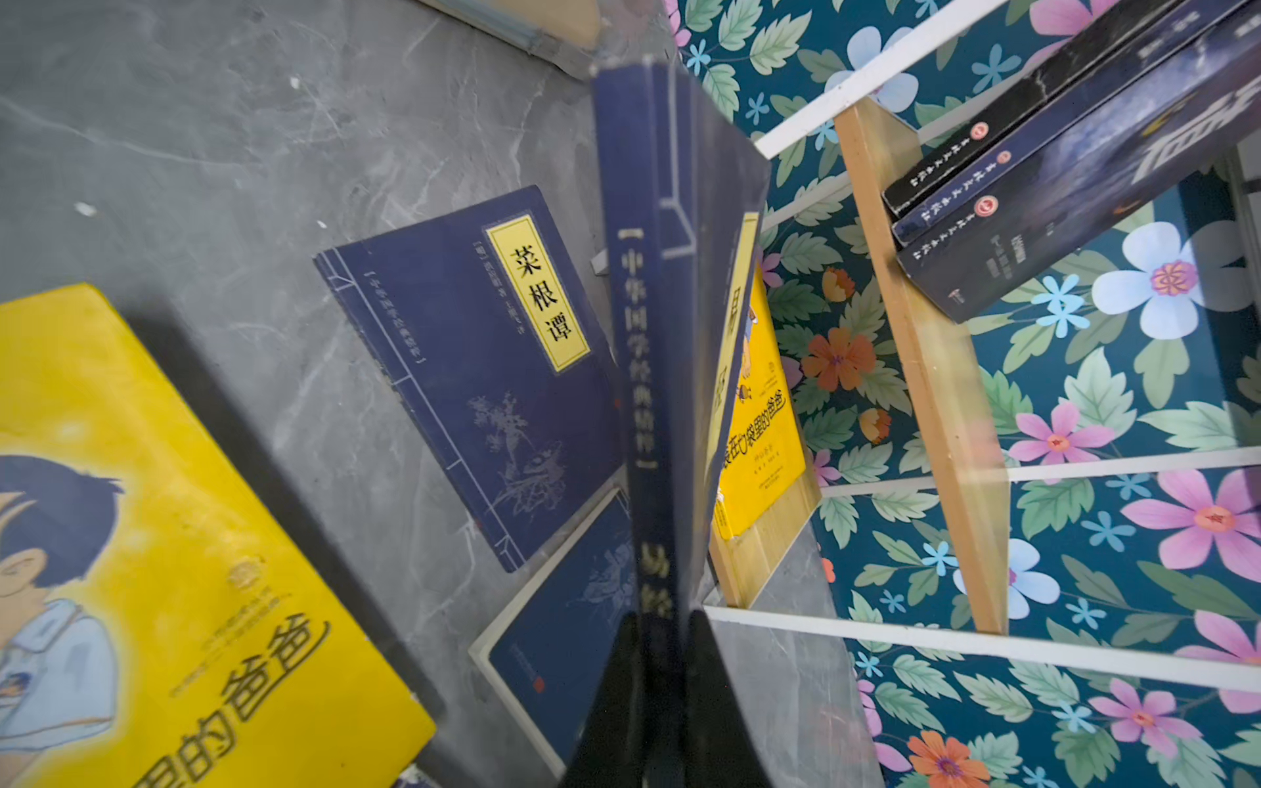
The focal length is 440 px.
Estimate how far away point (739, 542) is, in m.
0.367
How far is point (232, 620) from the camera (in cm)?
16.2
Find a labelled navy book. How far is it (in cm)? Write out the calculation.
Location: (470, 368)
Endpoints: (409, 416), (589, 304)
Apparent size = sqrt((589 - 409)^2 + (416 - 304)^2) = 212 px
Real size ≈ 13.2 cm
Distance from the camera = focal length * real size / apparent size = 440 * 13.2 / 212 = 27.4 cm
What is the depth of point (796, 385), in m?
0.560
